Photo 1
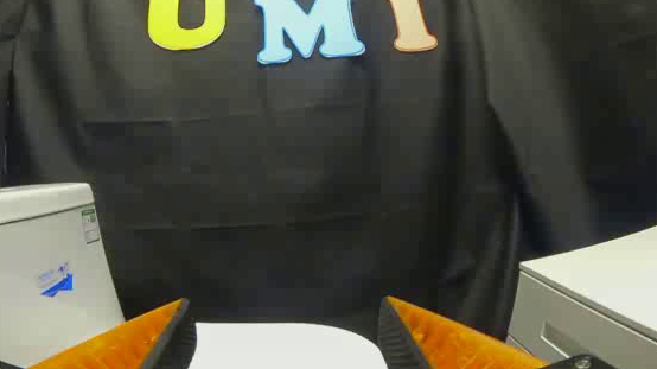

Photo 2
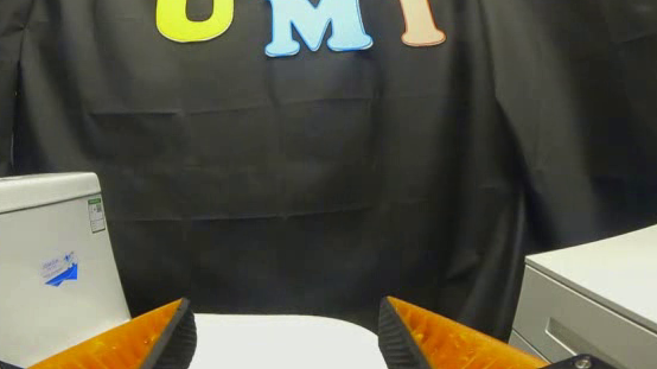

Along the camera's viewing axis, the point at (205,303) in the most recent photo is 111.0 cm out.
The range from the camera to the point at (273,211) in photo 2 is 112.0 cm.
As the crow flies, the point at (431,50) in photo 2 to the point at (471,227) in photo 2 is 67.1 cm.
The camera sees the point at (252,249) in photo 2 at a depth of 111.7 cm.
